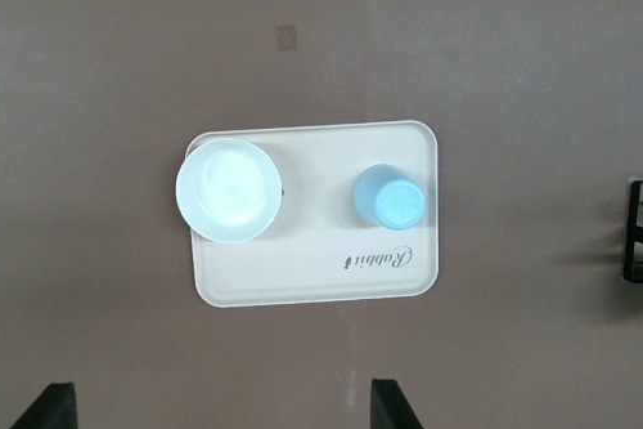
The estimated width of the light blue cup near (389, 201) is 6.4 centimeters.
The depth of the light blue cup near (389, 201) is 52.6 centimeters.
